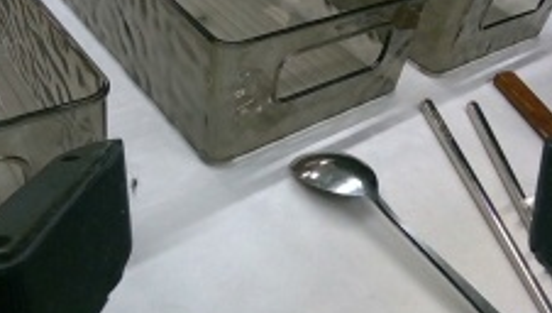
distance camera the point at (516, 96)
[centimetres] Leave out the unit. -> 35.6
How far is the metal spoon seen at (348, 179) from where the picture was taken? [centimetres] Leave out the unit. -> 27.1
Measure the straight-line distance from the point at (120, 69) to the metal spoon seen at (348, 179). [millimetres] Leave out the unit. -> 158
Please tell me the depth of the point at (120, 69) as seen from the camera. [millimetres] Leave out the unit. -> 327
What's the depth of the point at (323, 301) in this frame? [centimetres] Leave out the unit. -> 23.1
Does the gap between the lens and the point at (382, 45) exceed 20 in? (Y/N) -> N
